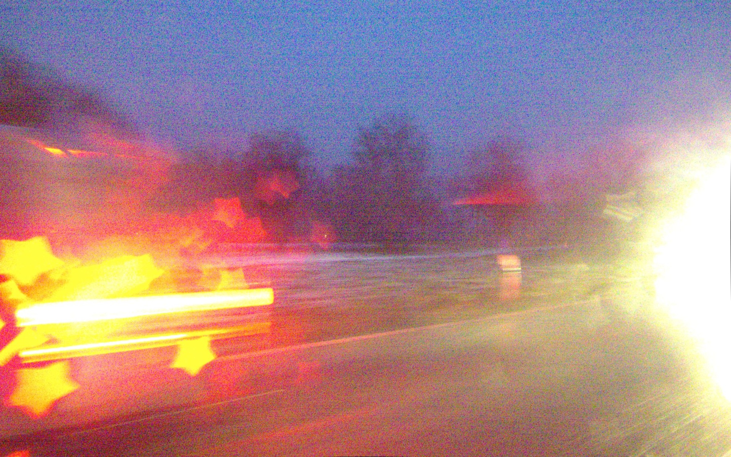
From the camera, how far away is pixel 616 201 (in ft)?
147

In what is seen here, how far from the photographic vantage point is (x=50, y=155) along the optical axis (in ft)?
5.93

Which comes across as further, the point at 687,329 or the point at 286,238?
the point at 687,329

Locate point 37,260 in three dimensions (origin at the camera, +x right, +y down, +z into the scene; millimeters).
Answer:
(-1555, 130, 1763)

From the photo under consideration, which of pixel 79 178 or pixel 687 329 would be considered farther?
pixel 687 329

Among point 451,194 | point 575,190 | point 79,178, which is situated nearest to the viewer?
point 79,178

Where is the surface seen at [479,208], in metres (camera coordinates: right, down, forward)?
(12.02, -2.33, 40.63)

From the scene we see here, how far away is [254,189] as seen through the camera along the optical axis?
7.73ft

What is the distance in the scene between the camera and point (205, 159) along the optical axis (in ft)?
7.12

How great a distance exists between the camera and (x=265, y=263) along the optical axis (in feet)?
7.53

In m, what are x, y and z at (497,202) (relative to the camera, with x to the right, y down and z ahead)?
(11.78, -2.53, 34.32)

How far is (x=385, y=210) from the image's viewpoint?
27.3 m

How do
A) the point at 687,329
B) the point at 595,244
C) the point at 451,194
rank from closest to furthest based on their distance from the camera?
1. the point at 687,329
2. the point at 595,244
3. the point at 451,194

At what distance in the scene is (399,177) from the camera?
21692mm

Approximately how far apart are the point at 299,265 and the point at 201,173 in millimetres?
792

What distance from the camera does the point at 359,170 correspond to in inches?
898

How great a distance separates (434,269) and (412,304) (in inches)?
236

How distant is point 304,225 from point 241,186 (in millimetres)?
457

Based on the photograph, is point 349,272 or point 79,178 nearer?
point 79,178

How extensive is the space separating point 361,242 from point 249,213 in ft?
93.8

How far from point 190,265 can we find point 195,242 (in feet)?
0.43

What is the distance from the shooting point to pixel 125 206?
1.95 m

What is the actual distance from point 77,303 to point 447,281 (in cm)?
942
